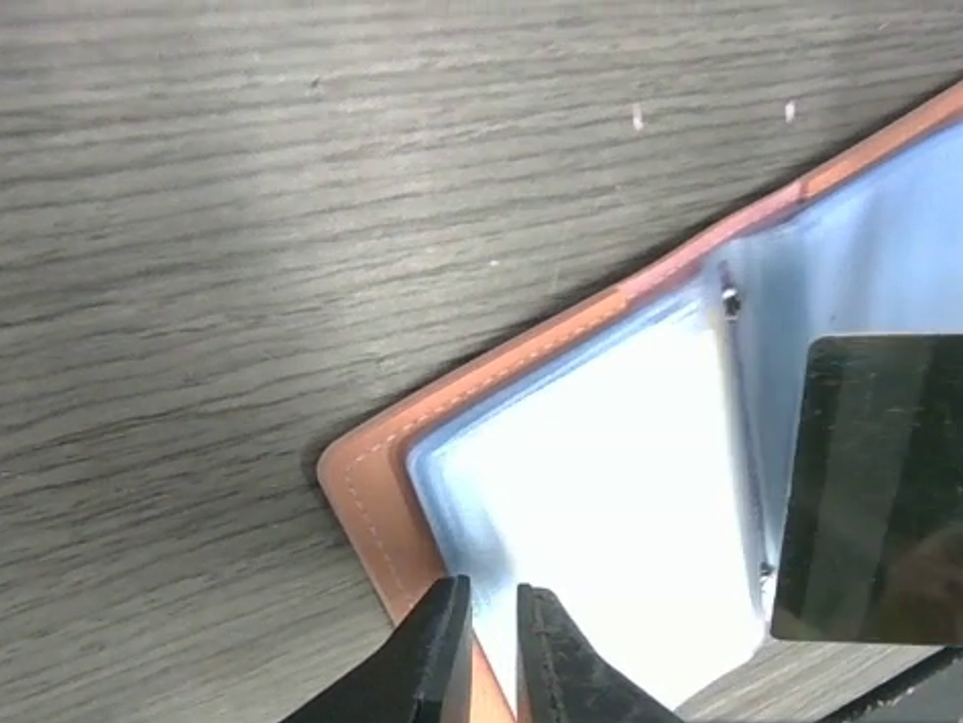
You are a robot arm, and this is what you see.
<question>Work out how far left or right the spot at <925, 489> is from the claw. In mm, please.</question>
<answer>Lining my fingers up with the spot at <925, 489> takes a sideways move of 80 mm right.</answer>
<question>Compute the distance along the gripper's forward axis from the finger tips to the spot at <925, 489>. In mm, please.</question>
<answer>The axial distance from the jaws to the spot at <925, 489> is 21 mm.</answer>
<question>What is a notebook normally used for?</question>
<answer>It is normally used for writing notes.</answer>
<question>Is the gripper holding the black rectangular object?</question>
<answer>No, the gripper's jaws are not holding the black rectangular object.</answer>
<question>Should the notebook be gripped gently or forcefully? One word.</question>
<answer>Gently</answer>
